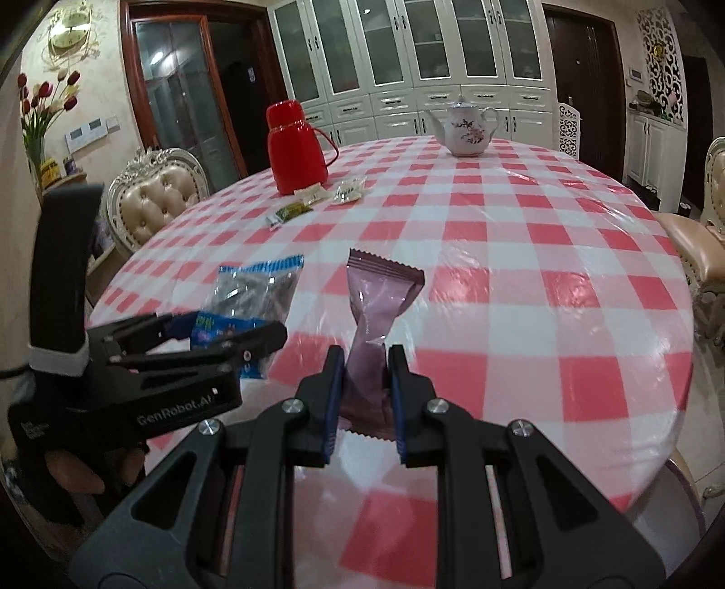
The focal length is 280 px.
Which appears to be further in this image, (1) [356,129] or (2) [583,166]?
(1) [356,129]

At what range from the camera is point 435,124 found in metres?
0.637

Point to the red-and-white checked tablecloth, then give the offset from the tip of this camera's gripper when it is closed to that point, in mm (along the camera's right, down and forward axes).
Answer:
(521, 254), offset (171, -69, 145)

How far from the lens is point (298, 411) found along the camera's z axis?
7.8cm

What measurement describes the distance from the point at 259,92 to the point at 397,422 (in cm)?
312.0

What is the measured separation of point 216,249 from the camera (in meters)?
0.472

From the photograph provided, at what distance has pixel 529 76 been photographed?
144.4cm

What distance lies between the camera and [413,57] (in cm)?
166.5

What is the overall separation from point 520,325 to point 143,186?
1435 mm

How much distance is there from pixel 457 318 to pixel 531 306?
6.9cm

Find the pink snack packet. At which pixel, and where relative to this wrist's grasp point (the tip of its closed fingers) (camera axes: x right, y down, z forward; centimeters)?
(379, 301), offset (0.4, -2.8, -0.9)

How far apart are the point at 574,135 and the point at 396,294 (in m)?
2.714

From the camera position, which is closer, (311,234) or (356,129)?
(311,234)

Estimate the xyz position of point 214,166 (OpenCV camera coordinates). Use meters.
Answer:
(-1.246, -0.955, 1.888)

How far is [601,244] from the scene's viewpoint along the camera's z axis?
0.840 feet

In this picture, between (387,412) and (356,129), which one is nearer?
(387,412)

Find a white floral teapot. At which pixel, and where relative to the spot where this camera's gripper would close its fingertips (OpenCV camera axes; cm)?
(467, 129), offset (24.9, -41.8, 45.5)

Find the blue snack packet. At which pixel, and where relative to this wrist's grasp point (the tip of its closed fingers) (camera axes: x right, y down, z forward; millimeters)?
[254, 295], offset (-74, -29, 43)

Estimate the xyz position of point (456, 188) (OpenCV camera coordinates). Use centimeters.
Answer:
(16.2, -17.0, 46.2)

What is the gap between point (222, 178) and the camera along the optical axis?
1.904 m

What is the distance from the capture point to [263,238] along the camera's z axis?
455 millimetres
